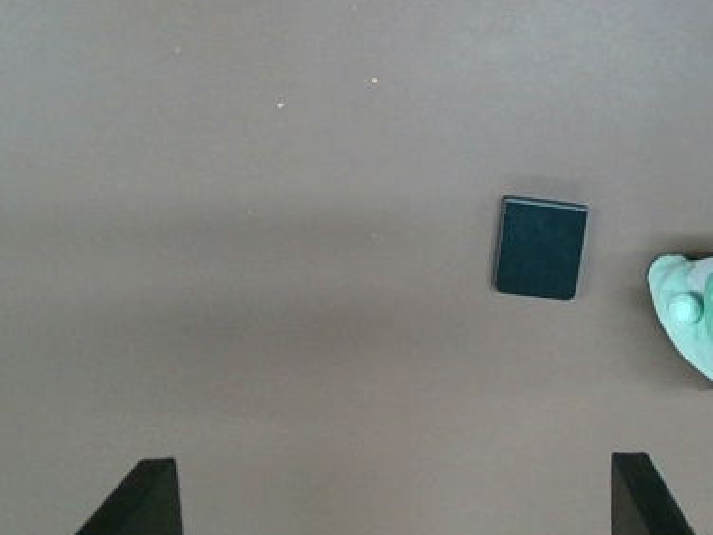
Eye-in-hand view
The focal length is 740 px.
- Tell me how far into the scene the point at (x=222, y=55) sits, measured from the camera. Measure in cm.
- about 63 centimeters
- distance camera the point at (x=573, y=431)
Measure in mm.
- about 659 millimeters
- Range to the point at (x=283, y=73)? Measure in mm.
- about 623 millimeters
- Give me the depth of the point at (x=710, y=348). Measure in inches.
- about 20 inches
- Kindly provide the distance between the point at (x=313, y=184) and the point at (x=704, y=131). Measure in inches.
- about 13 inches
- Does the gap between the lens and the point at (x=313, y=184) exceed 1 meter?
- no
